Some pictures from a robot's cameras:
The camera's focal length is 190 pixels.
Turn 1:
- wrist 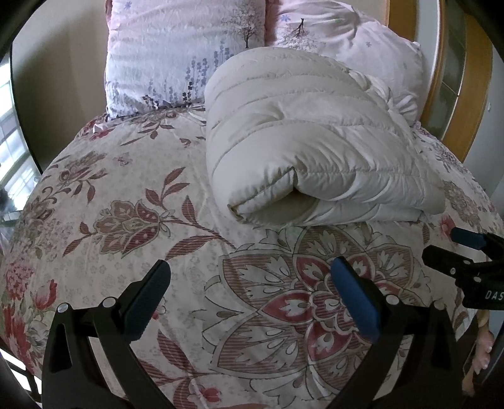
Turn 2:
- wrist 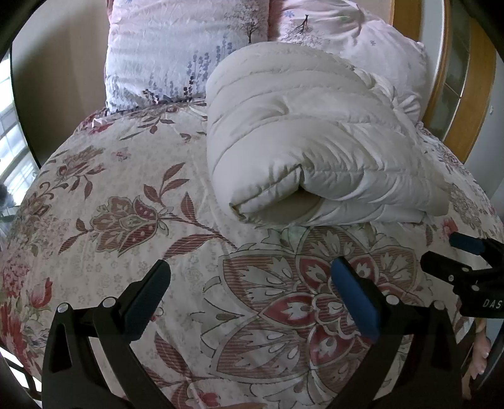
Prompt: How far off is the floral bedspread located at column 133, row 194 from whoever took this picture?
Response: 7.0 inches

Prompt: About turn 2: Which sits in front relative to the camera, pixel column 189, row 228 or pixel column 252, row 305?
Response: Pixel column 252, row 305

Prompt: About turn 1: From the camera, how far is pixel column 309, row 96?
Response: 5.7 inches

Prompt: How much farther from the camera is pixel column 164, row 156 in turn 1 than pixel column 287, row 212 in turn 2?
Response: 4.6 inches

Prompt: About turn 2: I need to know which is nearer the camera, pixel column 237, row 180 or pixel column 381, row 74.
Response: Pixel column 237, row 180

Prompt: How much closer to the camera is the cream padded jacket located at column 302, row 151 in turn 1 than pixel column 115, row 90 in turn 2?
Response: 7.7 inches

